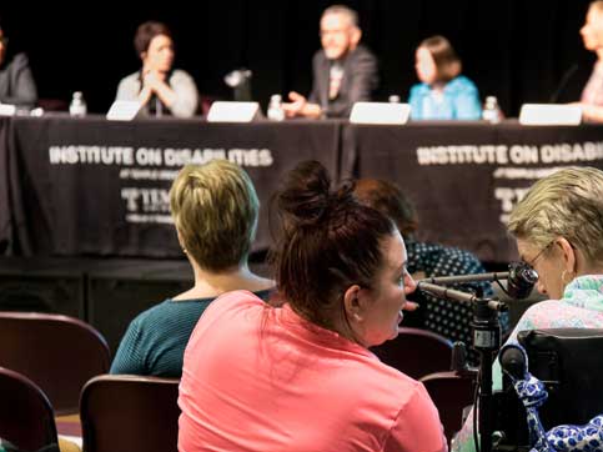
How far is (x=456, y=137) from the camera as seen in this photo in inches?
350

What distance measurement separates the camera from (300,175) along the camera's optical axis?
4.39 m

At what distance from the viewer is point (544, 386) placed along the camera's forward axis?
3.27 m

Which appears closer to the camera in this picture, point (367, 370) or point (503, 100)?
point (367, 370)

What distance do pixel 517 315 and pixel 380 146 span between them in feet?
3.56

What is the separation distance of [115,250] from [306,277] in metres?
6.68

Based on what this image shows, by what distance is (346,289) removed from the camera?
2933 mm

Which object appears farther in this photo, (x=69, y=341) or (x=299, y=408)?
(x=69, y=341)

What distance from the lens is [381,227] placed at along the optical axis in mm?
2941

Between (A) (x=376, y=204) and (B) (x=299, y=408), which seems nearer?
(B) (x=299, y=408)

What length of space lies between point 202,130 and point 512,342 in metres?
6.07

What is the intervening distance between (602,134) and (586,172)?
197 inches

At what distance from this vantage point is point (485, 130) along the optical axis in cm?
880

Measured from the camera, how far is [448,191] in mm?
8959

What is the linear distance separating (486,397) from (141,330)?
130cm

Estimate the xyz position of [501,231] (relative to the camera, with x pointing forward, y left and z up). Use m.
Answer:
(8.86, -0.83, -0.02)

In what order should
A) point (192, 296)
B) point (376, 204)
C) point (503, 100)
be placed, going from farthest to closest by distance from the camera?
point (503, 100) → point (376, 204) → point (192, 296)

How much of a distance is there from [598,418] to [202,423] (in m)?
0.62

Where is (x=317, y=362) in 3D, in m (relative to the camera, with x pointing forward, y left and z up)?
(2.91, -0.02, -0.19)

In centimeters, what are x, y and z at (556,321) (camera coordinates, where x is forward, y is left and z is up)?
(350, -42, -16)

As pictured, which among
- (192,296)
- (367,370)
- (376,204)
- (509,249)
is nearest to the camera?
(367,370)

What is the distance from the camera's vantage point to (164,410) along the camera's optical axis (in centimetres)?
414

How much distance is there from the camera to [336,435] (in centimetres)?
285
